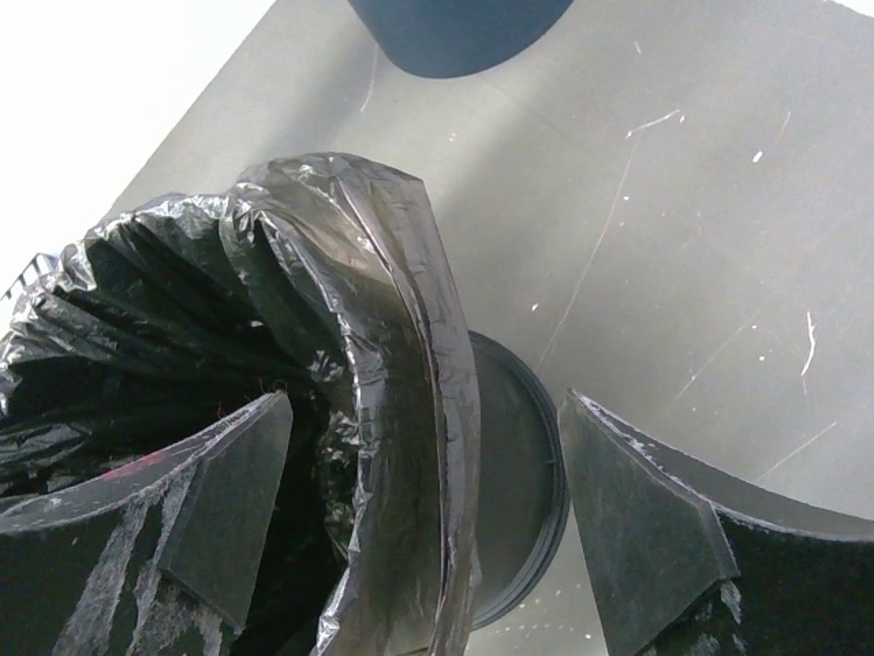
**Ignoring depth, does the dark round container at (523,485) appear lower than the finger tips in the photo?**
yes

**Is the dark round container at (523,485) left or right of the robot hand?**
right

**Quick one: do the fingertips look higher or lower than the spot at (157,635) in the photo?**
higher

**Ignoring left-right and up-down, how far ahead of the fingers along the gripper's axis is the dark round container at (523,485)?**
around 8.2 cm

